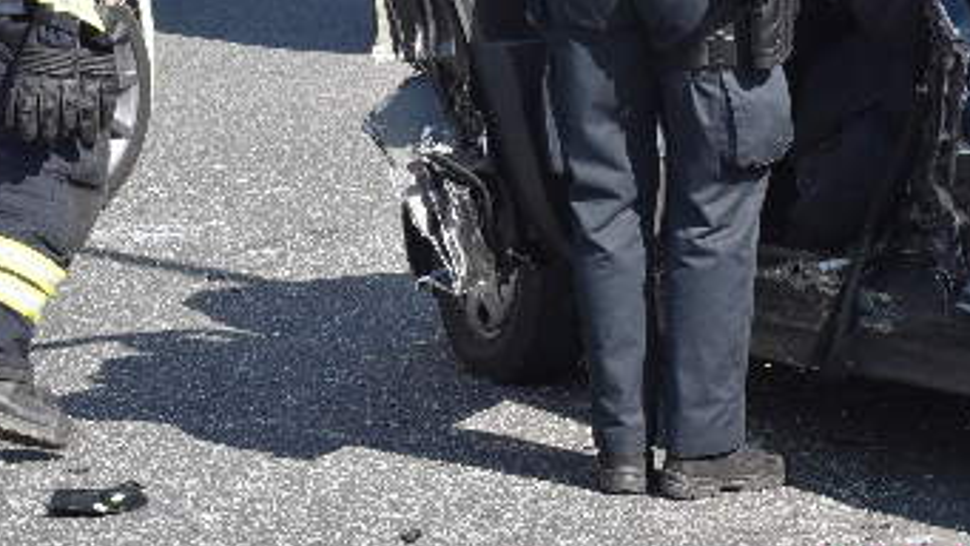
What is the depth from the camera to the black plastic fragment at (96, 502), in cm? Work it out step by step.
Edge pixels: (45, 506), (147, 496)
True size parallel to the image plane ≈ 19.1 cm
Apparent size = √((147 − 45)² + (506 − 496)²) = 102 px
Focal length ≈ 2930 px
Depth = focal length × true size ÷ apparent size = 2930 × 19.1 ÷ 102 = 548.7 cm
